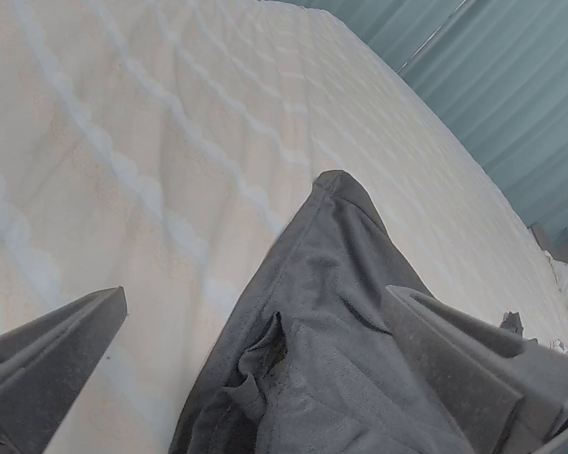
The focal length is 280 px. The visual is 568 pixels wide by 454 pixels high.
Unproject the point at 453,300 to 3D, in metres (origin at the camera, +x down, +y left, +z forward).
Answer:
(0.103, -0.219, 0.345)

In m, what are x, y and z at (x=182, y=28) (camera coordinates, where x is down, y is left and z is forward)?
(-0.231, 0.118, 0.261)

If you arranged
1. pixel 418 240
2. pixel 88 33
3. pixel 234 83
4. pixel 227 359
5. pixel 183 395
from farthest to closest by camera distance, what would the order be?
1. pixel 418 240
2. pixel 234 83
3. pixel 88 33
4. pixel 227 359
5. pixel 183 395

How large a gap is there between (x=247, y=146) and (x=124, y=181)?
0.123m

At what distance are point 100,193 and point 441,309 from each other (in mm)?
172

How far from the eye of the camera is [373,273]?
24.0 cm

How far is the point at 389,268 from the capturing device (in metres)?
0.257

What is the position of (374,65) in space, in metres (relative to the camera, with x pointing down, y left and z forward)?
(-0.520, -0.317, 0.815)

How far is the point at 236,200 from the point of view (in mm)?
211

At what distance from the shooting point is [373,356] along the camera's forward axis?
0.663 ft

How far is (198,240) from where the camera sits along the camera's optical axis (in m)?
0.174

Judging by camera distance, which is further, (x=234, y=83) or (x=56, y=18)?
(x=234, y=83)

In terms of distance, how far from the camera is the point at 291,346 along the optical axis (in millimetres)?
165

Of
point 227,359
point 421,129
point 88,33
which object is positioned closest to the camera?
point 227,359

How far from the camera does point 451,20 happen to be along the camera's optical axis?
3.267 ft

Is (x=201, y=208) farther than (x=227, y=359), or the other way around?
(x=201, y=208)

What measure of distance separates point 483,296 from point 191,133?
489 mm

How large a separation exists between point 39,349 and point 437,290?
372mm

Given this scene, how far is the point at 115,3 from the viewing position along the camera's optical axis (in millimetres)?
198

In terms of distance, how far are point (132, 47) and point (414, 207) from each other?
1.362ft

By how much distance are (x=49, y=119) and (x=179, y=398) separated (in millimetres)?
182

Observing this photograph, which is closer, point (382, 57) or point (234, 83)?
point (234, 83)

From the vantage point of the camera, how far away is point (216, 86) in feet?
0.860
